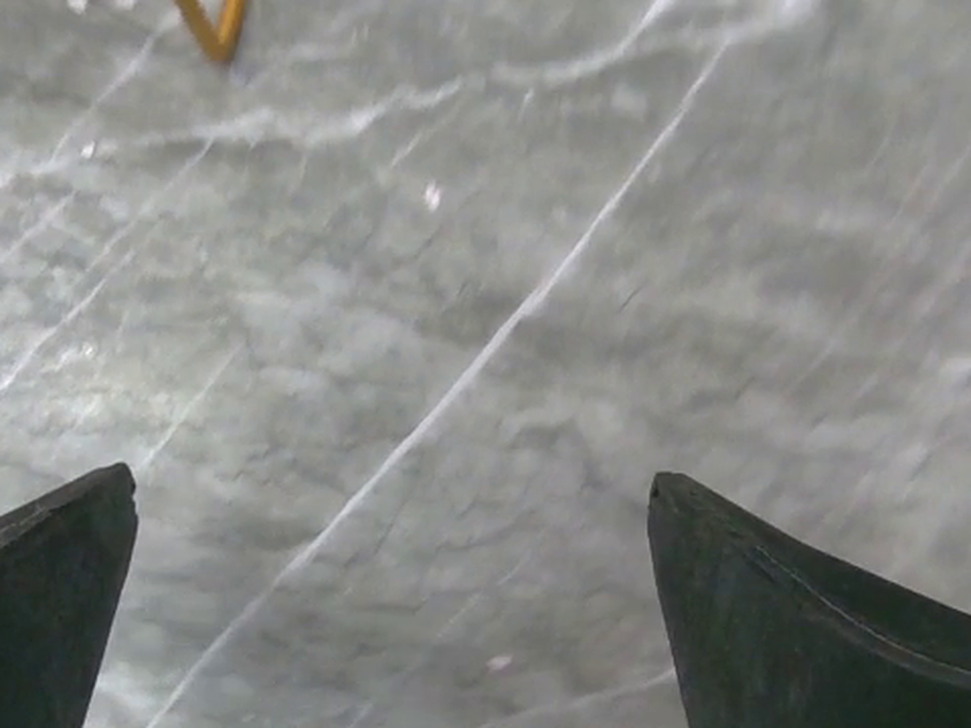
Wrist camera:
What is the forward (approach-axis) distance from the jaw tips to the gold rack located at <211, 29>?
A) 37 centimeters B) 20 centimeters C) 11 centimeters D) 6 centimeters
C
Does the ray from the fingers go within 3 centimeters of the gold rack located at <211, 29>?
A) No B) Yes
A
